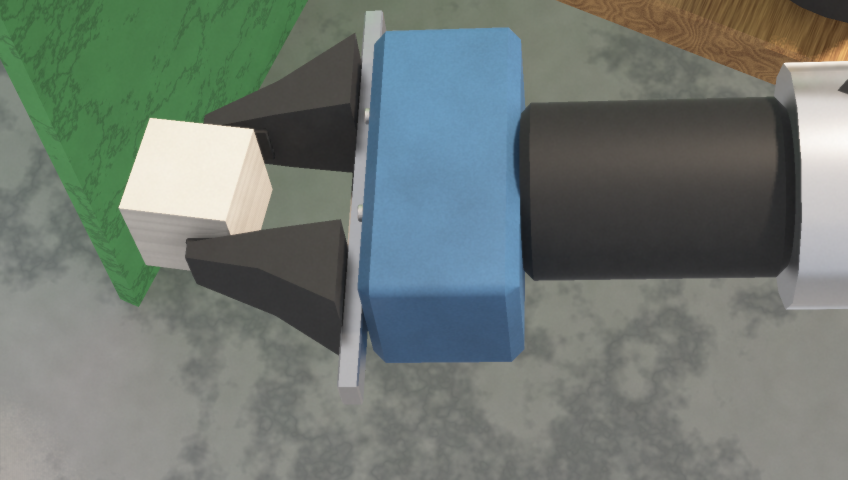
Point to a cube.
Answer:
(193, 188)

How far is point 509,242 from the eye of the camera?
0.43 meters

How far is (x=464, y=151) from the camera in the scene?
0.45m

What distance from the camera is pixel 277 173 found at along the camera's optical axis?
1.55m

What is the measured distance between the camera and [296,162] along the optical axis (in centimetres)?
49.0

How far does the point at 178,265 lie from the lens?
0.48m

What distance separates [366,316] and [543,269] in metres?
0.05

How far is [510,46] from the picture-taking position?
464 millimetres

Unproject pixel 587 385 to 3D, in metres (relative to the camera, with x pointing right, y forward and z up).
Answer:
(0.154, 1.466, -0.137)

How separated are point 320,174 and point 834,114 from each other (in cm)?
114.4

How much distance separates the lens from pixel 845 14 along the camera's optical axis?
66.8 cm

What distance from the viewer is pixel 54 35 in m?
1.08

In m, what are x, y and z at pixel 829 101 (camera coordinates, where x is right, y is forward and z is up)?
(0.111, 0.426, 0.038)

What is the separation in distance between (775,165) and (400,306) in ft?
0.36

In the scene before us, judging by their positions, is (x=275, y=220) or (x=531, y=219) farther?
(x=275, y=220)

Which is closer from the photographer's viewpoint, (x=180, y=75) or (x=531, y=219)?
(x=531, y=219)

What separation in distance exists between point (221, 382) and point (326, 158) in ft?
3.29

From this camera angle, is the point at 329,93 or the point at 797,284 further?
the point at 329,93
